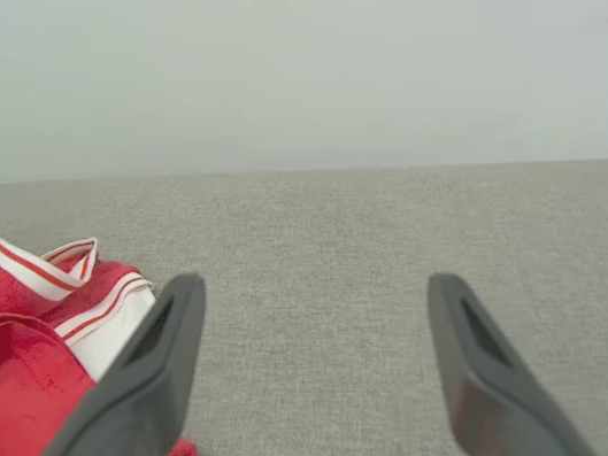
**I'd like the distance from the camera to the surface at (76, 97). [cm] Just the number.**
62.2

**What's the camera-distance offset of the surface at (76, 201) beyond the surface at (225, 401), in cm? Just the number.**
19.0

**Say which is more distant from the camera: the surface at (453, 172) or the surface at (4, 69).**
surface at (4, 69)

**camera to the surface at (401, 225) longer than camera to the surface at (243, 441)? Return a boolean.**
True

**I'd like to know the distance between the surface at (225, 401) and the surface at (453, 172). [cm] Just the number.**
28.4

**Give me the direct distance from the surface at (401, 225) to the surface at (243, 441). [cm] Just the number.**
19.2

